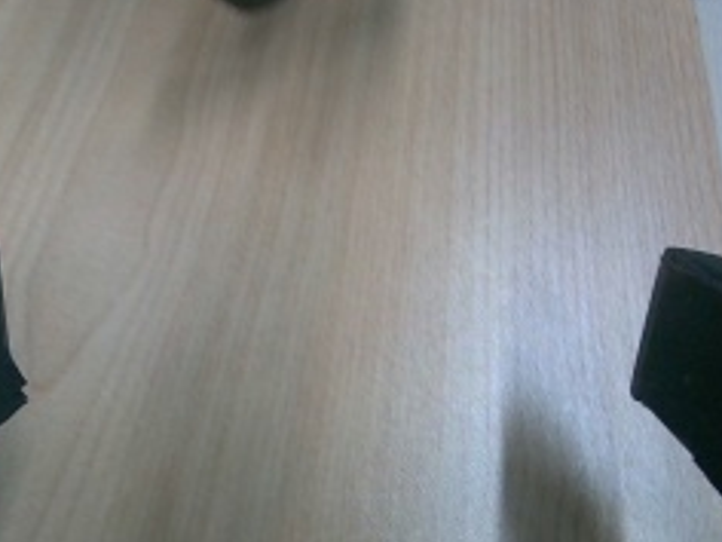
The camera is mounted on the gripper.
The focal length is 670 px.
### How far does pixel column 221, row 454 sit from pixel column 399, row 307?
A) 4.3 cm
B) 6.6 cm
A) 4.3 cm

### I want to know how far pixel column 399, row 307 is from the camera.
A) 7.2 cm
B) 13.0 cm
B) 13.0 cm

### Taking depth into account, what's the distance between pixel column 481, row 243 and pixel column 503, row 368?
2.6 cm

### Which is nearer to us in this shot, pixel column 503, row 368 or pixel column 570, row 145?
A) pixel column 503, row 368
B) pixel column 570, row 145
A) pixel column 503, row 368

